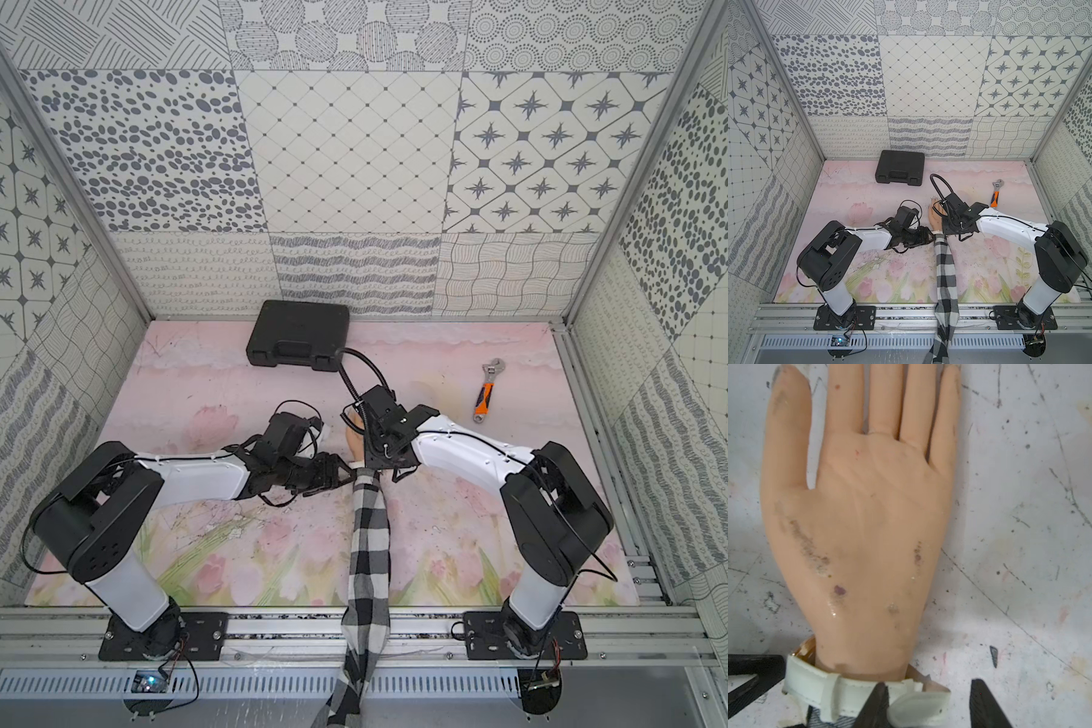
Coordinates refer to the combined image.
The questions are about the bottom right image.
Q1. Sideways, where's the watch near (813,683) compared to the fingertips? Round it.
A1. Left: 2 inches

